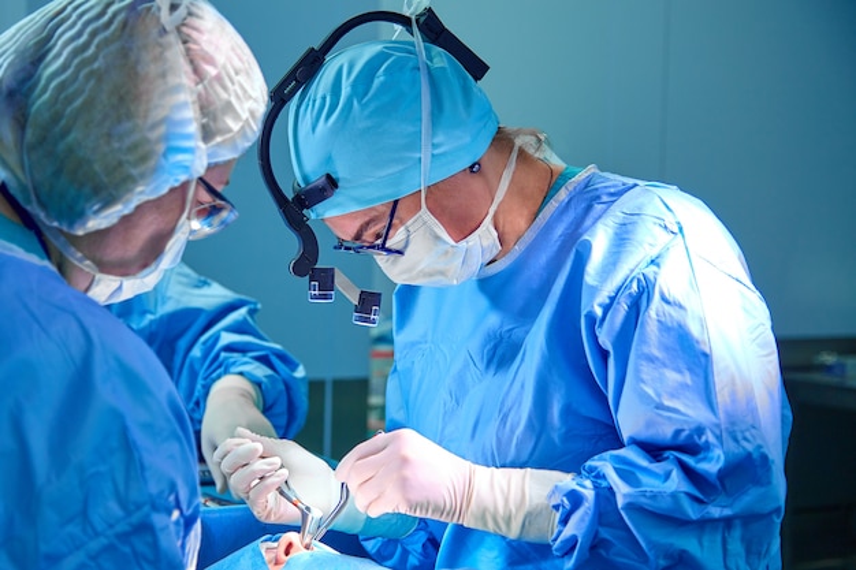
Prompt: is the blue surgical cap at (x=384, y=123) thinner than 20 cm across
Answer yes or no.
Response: Yes

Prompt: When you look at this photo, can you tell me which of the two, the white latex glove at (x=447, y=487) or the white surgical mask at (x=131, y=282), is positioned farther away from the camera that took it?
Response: The white latex glove

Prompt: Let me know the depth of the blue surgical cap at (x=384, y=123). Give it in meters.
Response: 1.430 m

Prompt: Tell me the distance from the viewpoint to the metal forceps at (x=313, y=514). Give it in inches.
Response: 58.1 in

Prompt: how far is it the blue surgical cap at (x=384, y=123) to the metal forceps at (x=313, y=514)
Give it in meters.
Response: 0.412 m

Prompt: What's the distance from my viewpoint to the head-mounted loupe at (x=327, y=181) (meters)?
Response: 1.433 m

